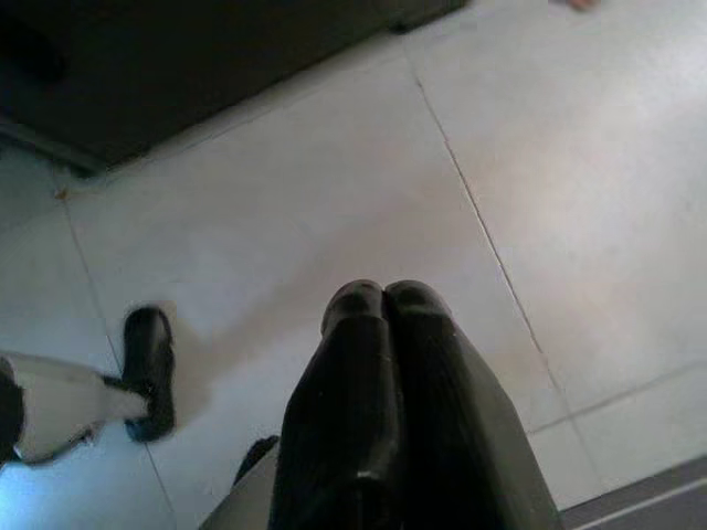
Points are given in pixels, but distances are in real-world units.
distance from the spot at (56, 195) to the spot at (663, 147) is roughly 88.5 centimeters
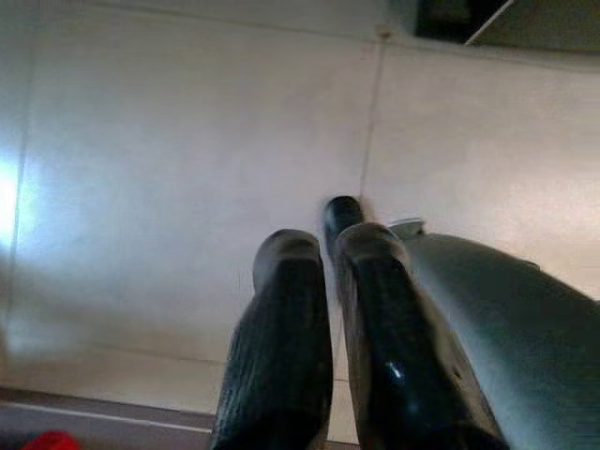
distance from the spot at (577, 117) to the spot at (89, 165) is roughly 80.5 centimeters
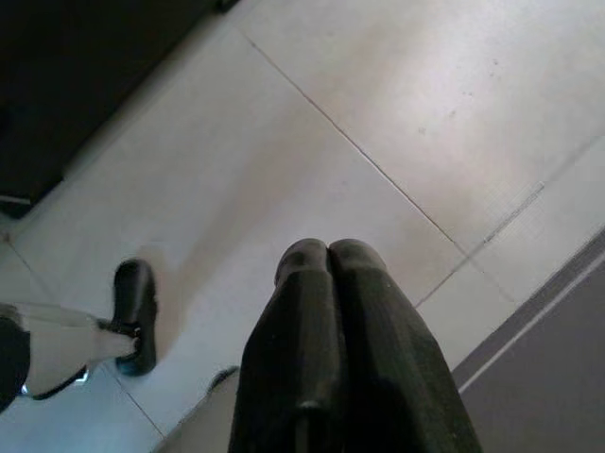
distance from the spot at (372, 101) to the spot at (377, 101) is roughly 0.7 centimeters
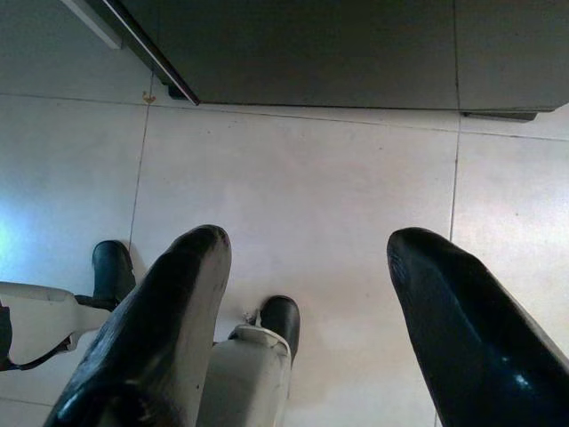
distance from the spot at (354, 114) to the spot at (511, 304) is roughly 60.6 centimeters
